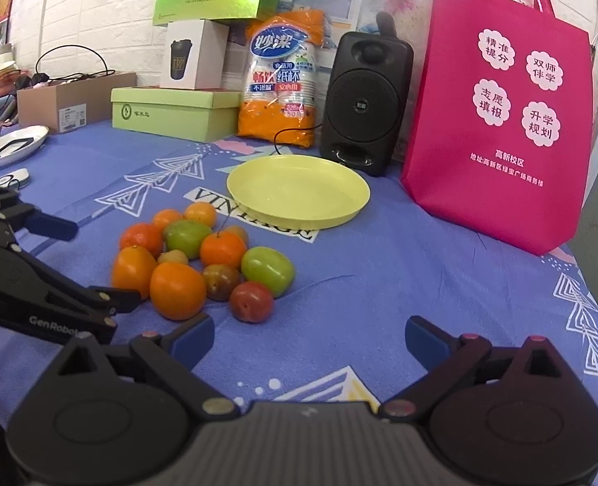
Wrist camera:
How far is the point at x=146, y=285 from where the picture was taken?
Approx. 21.9 centimetres.
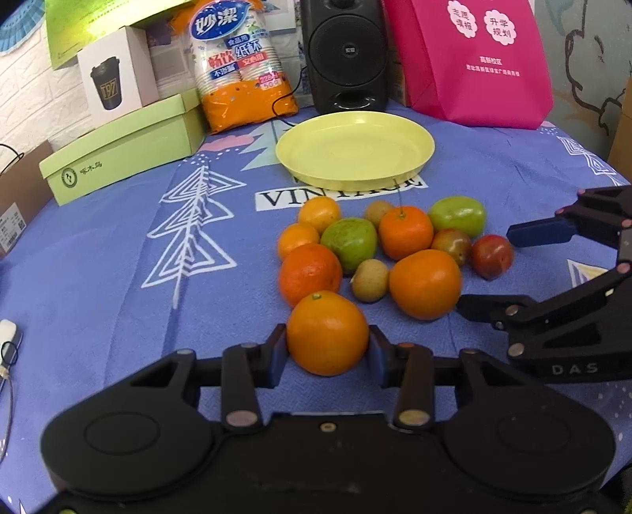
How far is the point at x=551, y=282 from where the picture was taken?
Approx. 18.2 centimetres.
